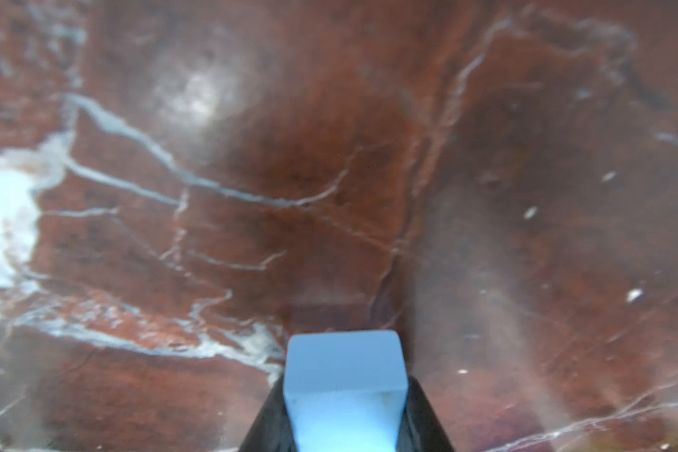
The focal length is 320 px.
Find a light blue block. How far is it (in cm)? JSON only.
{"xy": [345, 377], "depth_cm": 7.4}
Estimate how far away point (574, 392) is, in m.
0.112
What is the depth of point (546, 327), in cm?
9.0
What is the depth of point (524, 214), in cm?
6.7
